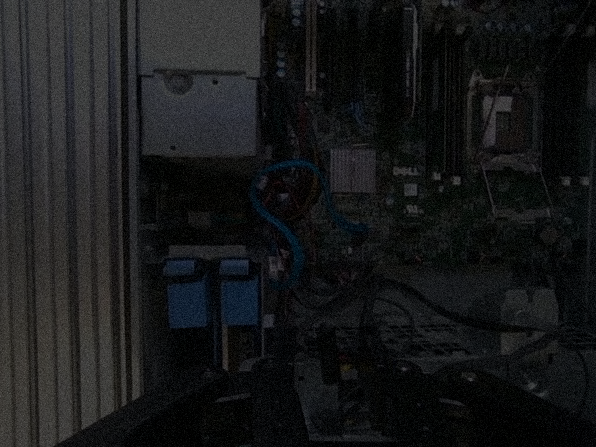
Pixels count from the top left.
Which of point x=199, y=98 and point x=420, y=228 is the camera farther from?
point x=420, y=228
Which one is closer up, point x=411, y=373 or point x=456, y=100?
point x=411, y=373
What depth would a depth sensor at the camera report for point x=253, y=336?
0.222 m
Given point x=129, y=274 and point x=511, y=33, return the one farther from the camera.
point x=511, y=33
